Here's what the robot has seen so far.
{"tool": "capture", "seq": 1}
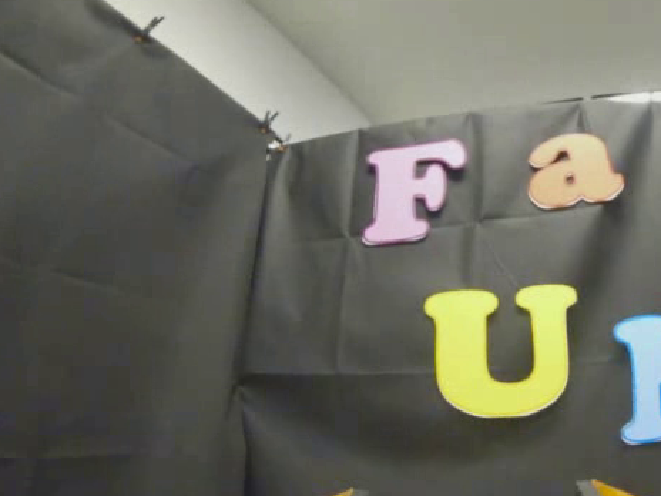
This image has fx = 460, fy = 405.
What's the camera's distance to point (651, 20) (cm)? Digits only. 180.9
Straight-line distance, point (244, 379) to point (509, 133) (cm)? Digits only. 105.3
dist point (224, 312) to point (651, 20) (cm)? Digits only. 268.6
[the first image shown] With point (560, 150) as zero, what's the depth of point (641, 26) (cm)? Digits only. 83.9
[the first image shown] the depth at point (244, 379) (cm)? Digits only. 118.3
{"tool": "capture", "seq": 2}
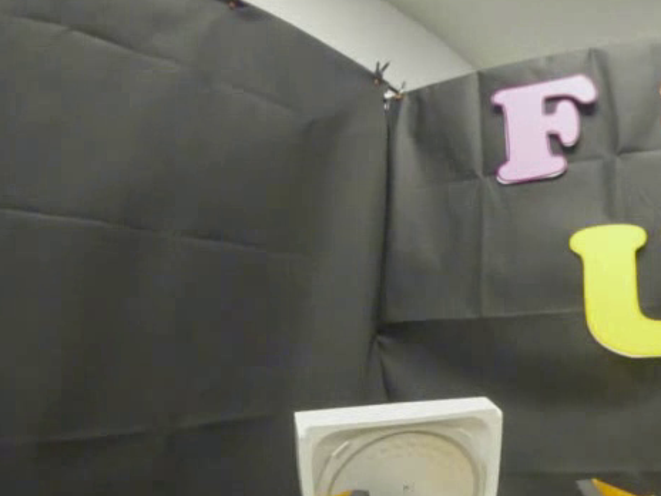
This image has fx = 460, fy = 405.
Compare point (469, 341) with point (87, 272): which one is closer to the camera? point (87, 272)
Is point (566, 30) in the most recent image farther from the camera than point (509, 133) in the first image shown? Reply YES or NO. YES
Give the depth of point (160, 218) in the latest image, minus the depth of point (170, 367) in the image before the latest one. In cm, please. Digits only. -16.8
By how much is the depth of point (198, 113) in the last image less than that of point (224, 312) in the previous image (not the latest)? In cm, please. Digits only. 27.0
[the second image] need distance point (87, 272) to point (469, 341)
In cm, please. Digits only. 83.1
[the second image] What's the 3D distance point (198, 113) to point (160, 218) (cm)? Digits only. 28.7
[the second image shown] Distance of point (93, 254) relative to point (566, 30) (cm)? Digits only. 299.9
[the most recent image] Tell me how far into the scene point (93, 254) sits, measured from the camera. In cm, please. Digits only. 73.9
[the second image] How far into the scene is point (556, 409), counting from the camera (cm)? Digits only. 81.1
